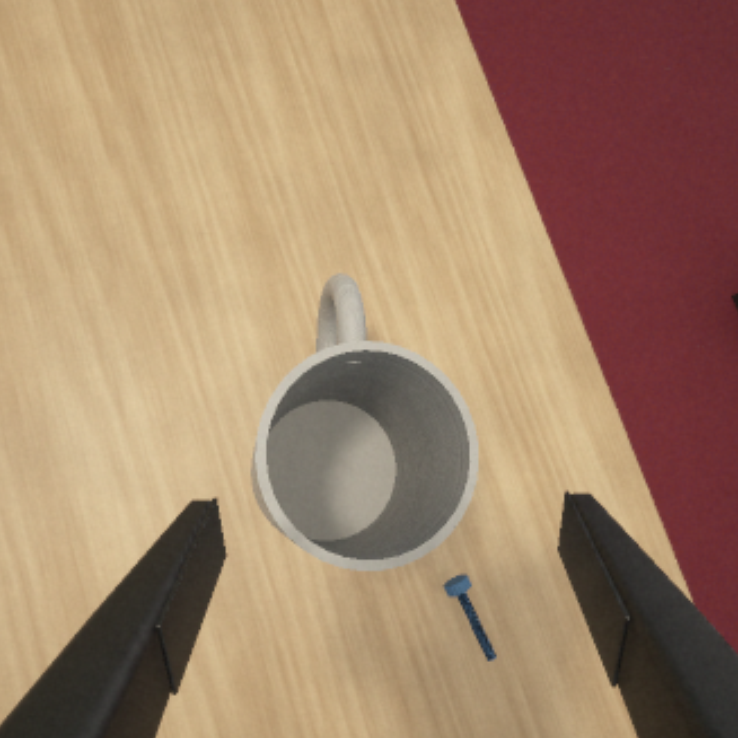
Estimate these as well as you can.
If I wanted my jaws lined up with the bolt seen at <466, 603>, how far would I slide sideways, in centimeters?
right by 3.5 centimeters
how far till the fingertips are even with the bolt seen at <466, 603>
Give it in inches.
4.1 inches
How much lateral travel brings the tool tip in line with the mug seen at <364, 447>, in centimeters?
left by 1.1 centimeters
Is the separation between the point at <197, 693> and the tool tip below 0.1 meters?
no
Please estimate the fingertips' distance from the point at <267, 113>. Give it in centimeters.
25.5 centimeters
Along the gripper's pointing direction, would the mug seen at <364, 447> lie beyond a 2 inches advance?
yes
